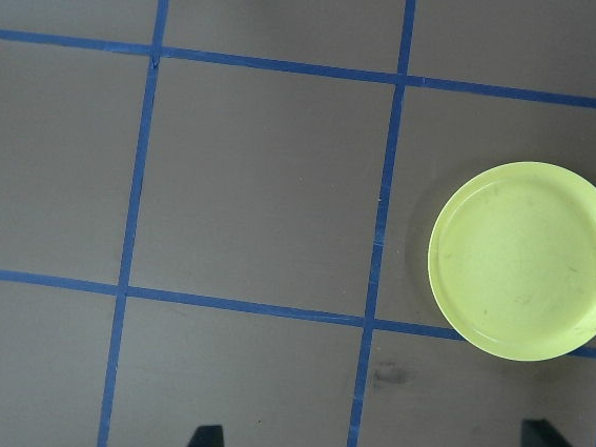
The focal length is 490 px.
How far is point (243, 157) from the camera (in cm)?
47.4
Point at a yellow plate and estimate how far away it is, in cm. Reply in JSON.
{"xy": [530, 260], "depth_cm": 46.5}
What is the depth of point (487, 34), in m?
0.468
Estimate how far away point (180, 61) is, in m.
0.475
